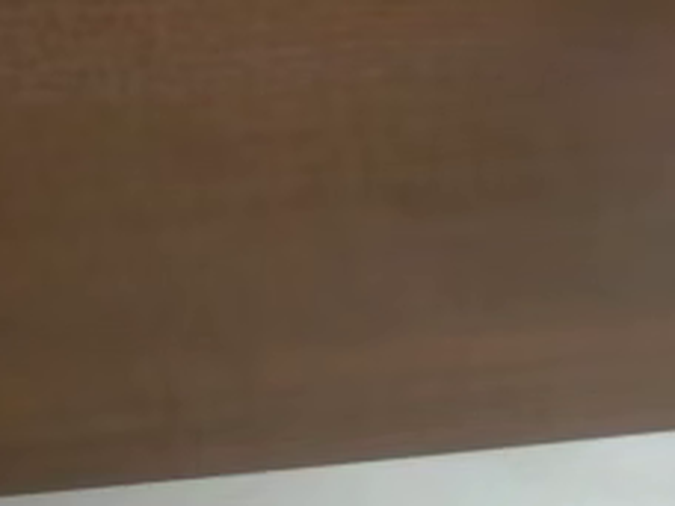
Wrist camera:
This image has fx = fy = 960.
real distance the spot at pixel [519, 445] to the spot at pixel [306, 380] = 0.175 metres.
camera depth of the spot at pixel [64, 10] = 0.310 metres.
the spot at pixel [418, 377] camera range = 0.528 metres.
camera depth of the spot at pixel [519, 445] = 0.616 metres.
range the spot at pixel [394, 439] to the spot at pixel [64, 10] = 0.362 metres.
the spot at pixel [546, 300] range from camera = 0.471 metres.
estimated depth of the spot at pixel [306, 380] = 0.522 metres.
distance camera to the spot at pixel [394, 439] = 0.593 metres.
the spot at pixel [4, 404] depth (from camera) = 0.523 metres.
